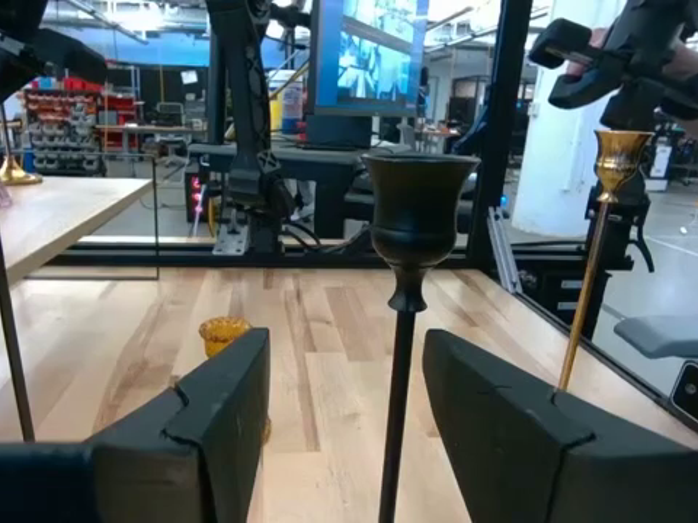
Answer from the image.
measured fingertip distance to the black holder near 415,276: 0.04m.
